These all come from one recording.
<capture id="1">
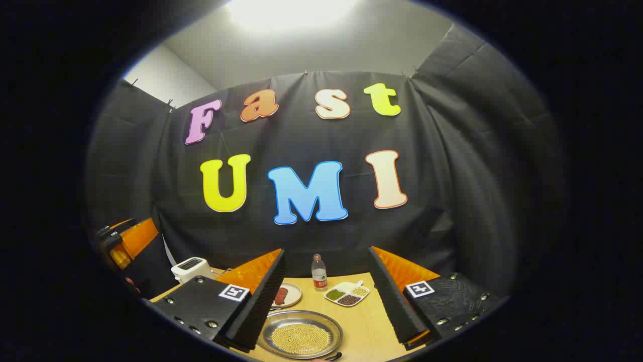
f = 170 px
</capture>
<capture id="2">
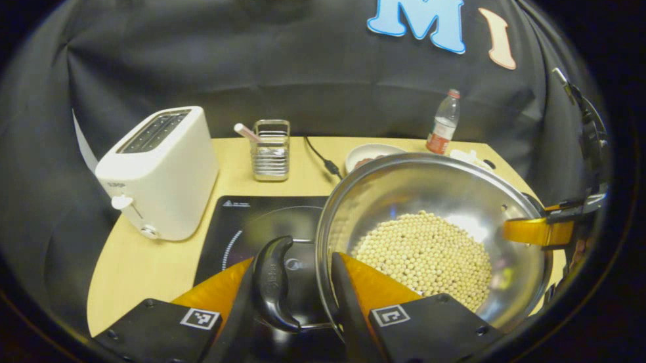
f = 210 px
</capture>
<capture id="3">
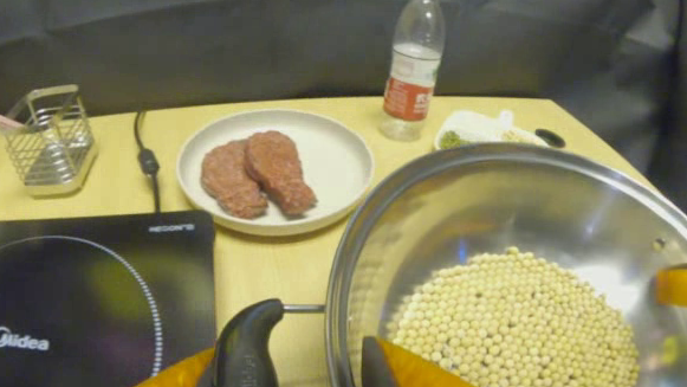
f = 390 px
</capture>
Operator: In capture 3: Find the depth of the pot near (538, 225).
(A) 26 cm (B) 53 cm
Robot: (A) 26 cm
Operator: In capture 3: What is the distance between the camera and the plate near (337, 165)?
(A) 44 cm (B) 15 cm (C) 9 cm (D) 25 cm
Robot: (A) 44 cm
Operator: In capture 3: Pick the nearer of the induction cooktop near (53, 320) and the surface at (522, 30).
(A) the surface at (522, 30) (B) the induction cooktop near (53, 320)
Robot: (B) the induction cooktop near (53, 320)
